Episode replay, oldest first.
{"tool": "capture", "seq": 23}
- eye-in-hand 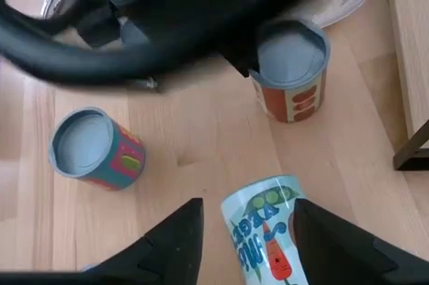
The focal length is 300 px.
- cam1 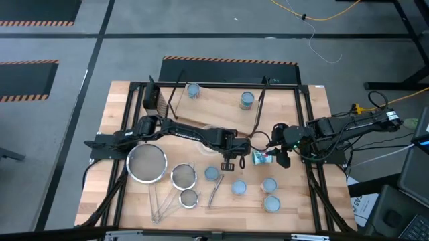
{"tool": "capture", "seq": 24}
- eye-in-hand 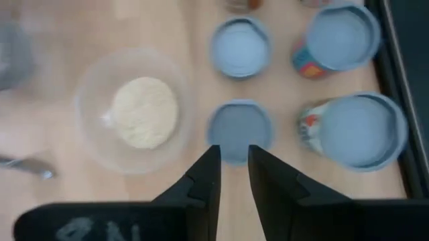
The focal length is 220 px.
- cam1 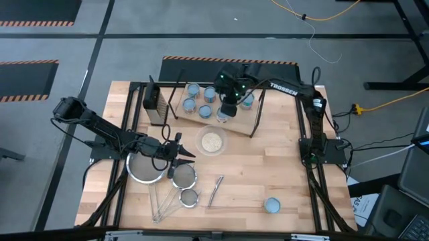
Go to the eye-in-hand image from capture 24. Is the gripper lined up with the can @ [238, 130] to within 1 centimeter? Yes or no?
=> no
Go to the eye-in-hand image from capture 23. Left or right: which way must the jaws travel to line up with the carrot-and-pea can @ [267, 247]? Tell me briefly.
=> It's right for the carrot-and-pea can @ [267, 247].
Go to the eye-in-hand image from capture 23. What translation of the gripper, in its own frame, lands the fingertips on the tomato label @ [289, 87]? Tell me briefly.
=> Head 3.7 centimeters to the right, 3.2 centimeters up and 12.8 centimeters forward.
